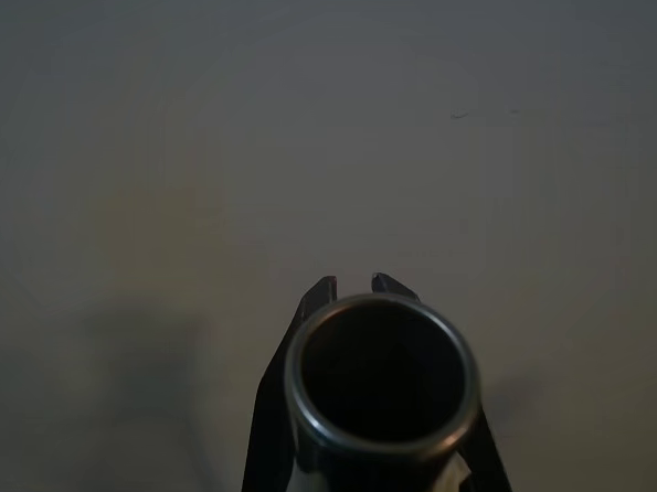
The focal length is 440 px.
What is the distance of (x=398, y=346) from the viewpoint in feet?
0.23

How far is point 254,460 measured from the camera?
7.0cm

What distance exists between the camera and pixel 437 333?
0.213 ft

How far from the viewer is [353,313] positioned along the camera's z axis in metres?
0.07
